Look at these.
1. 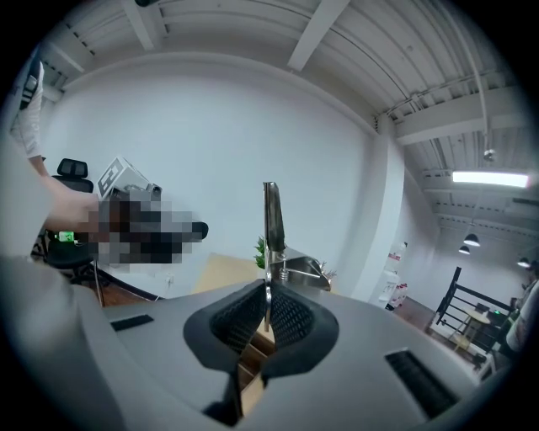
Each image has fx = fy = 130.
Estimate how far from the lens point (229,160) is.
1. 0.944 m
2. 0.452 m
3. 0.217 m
1
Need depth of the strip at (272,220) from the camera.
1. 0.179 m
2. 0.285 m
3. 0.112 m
3
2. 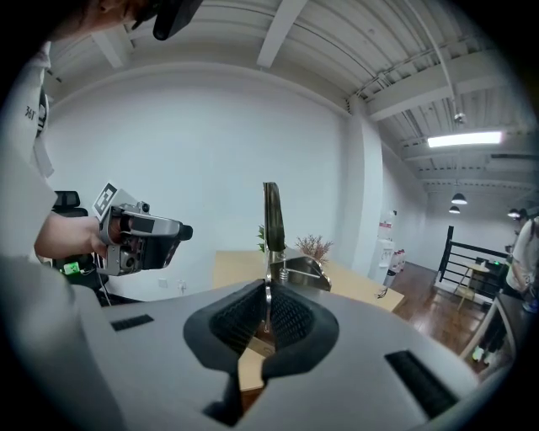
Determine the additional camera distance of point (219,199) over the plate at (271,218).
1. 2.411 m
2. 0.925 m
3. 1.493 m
2
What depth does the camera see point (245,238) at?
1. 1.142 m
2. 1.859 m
1
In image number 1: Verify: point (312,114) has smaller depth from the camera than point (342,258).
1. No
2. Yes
2
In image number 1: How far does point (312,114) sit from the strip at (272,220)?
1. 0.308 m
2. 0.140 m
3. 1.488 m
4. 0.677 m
3
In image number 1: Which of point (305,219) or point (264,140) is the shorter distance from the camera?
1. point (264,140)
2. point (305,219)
1
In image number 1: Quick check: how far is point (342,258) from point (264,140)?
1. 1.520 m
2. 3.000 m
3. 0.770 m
1
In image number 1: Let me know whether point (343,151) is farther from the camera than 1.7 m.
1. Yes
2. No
2
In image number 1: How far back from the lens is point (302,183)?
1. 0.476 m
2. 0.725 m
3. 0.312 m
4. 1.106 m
4
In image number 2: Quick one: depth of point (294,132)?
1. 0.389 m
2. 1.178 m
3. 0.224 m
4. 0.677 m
2
